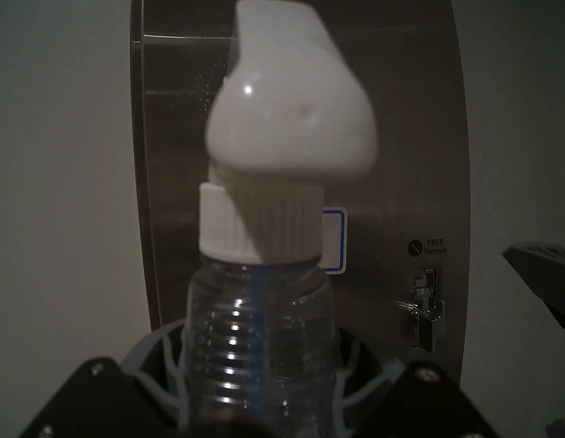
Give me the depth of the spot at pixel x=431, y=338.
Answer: around 11.2 inches
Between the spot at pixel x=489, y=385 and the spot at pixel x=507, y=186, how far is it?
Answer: around 10.5 inches
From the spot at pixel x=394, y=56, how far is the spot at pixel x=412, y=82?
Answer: around 1.1 inches
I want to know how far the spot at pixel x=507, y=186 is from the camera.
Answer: around 12.6 inches
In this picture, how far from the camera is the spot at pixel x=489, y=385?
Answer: around 14.4 inches
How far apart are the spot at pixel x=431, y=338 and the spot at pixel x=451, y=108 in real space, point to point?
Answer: around 8.8 inches
